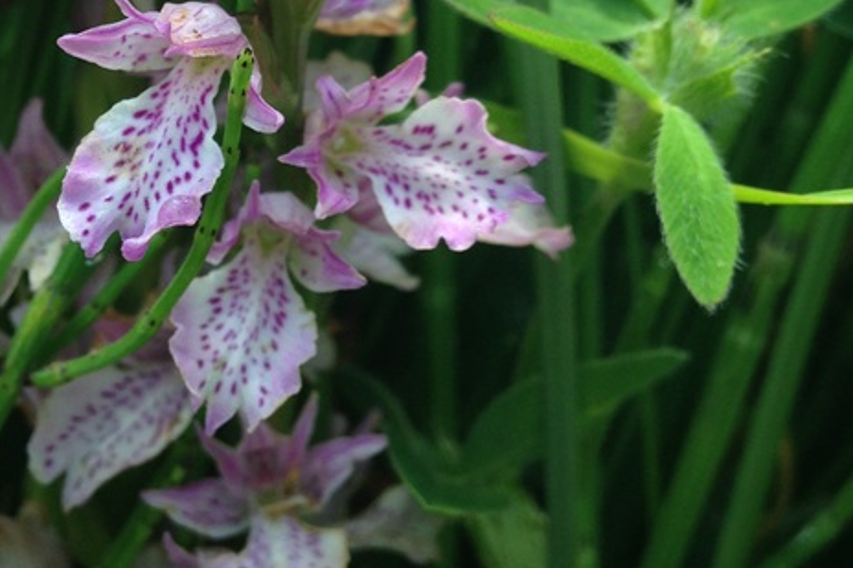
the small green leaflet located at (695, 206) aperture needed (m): 0.005
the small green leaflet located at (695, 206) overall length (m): 0.013
